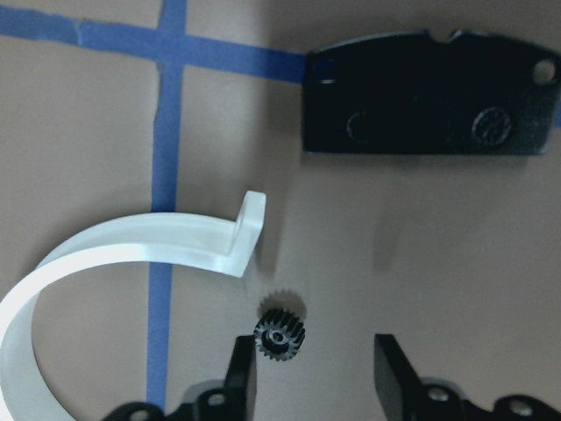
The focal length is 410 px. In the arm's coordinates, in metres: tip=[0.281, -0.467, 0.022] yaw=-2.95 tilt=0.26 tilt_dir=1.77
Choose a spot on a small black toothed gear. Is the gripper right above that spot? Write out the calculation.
Small black toothed gear: at (279, 332)
Where the gripper would land: (309, 310)
Gap right in the image ≈ -0.015 m
Gap up in the image ≈ -0.007 m
Image right, in the arm's axes = (cos(yaw), sin(yaw)) = (cos(-2.95), sin(-2.95)) = (-0.982, -0.190)
Image up, in the arm's axes = (-sin(yaw), cos(yaw)) = (0.190, -0.982)
Move = gap right · image right + gap up · image up = -0.015 · (-0.982, -0.190) + (-0.007) · (0.190, -0.982) = (0.013, 0.010) m
New position = tip + move = (0.281, -0.467) + (0.013, 0.010) = (0.294, -0.457) m
Length of the move = √(0.013² + 0.010²) = 0.016 m
Lined up (within 0.02 m)? 0.016 < 0.02, so yes
